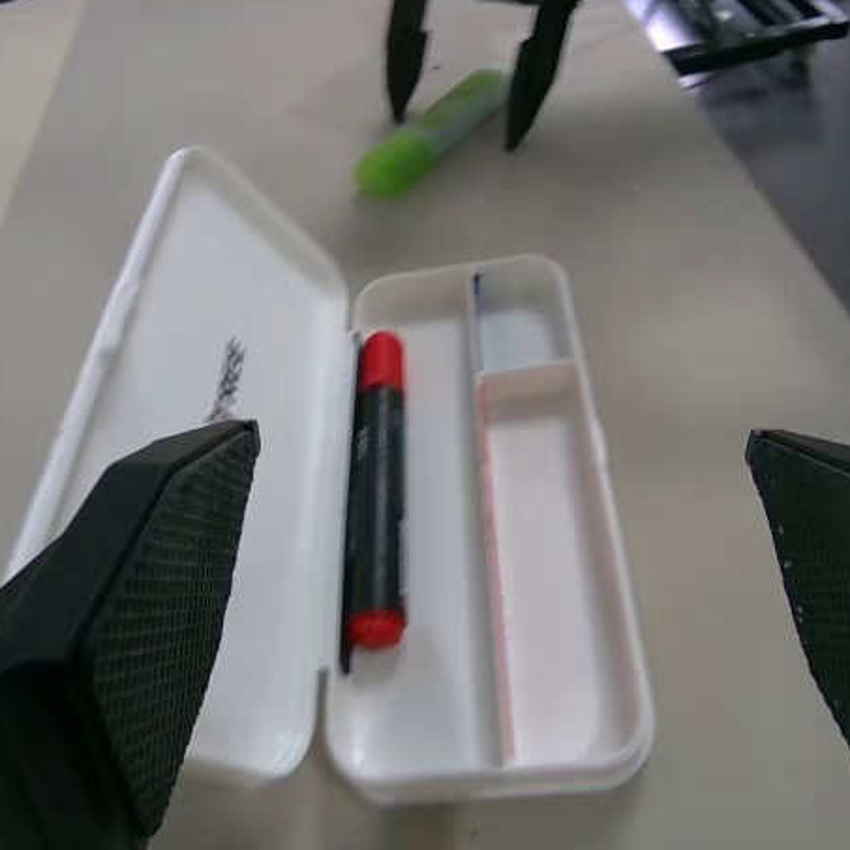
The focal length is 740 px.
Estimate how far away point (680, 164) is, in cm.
34.5
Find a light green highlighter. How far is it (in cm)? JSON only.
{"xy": [398, 164], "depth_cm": 36.5}
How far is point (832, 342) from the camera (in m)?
0.268
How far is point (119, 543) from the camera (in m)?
0.065
